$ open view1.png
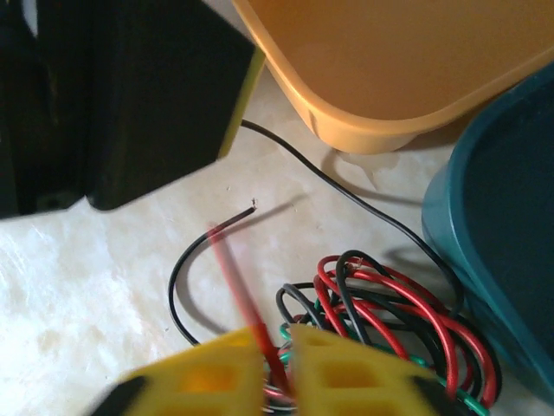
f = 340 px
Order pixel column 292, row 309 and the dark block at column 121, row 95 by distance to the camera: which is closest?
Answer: The dark block at column 121, row 95
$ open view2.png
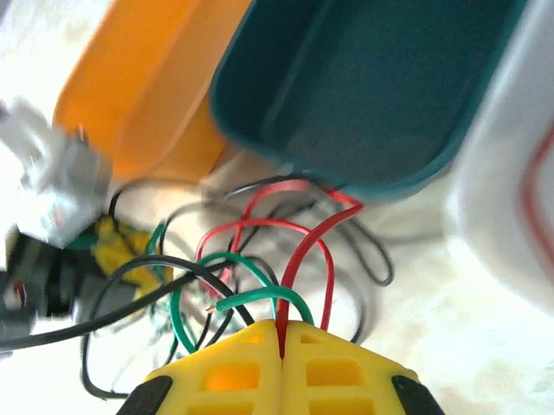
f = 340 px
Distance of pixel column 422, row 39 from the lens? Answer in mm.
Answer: Around 247 mm
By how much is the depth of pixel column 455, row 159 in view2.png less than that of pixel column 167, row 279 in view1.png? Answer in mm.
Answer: 32 mm
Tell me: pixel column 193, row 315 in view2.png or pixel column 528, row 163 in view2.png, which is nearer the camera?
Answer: Pixel column 528, row 163 in view2.png
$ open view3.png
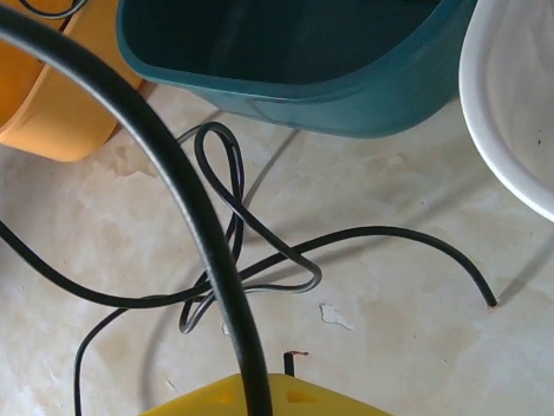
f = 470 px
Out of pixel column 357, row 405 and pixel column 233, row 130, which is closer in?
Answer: Pixel column 357, row 405
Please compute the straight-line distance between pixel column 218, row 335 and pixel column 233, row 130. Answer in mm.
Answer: Around 107 mm
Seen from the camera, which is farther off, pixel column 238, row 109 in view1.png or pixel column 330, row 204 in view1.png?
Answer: Pixel column 330, row 204 in view1.png
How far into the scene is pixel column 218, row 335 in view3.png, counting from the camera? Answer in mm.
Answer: Around 219 mm
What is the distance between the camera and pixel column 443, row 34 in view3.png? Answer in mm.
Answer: Around 136 mm
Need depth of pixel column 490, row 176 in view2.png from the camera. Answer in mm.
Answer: Around 205 mm
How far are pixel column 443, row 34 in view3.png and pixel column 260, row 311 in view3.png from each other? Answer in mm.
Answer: Around 134 mm
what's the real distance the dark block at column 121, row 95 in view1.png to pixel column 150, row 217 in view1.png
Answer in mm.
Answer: Around 145 mm
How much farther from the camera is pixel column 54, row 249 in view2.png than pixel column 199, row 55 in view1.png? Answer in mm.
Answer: 128 mm
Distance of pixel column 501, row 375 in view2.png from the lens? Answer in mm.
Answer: Around 184 mm
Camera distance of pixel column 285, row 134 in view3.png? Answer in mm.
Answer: Around 233 mm
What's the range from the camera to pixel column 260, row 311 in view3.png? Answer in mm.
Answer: Around 212 mm
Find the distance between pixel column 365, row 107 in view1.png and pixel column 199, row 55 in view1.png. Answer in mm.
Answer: Around 149 mm
